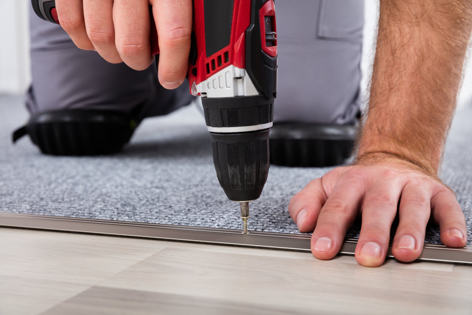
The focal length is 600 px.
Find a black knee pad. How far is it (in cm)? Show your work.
Position in the image: (79, 131)
Edges: (13, 132), (133, 130)
Apparent size = √((133 - 13)² + (132 - 130)²) = 120 px
Real size ≈ 15.0 cm
Depth = focal length · real size / apparent size = 600 · 15.0 / 120 = 75.0 cm
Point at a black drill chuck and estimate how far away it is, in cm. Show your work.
Position in the image: (240, 143)
Edges: (237, 97), (244, 200)
Apparent size = √((244 - 237)² + (200 - 97)²) = 103 px
Real size ≈ 6.5 cm
Depth = focal length · real size / apparent size = 600 · 6.5 / 103 = 37.9 cm
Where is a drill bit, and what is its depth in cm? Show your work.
Position in the image: (245, 215)
Edges: (244, 202), (245, 233)
Apparent size = √((245 - 244)² + (233 - 202)²) = 31 px
Real size ≈ 2.1 cm
Depth = focal length · real size / apparent size = 600 · 2.1 / 31 = 40.6 cm
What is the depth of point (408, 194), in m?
0.407
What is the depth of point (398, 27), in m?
0.497
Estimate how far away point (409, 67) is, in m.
0.488
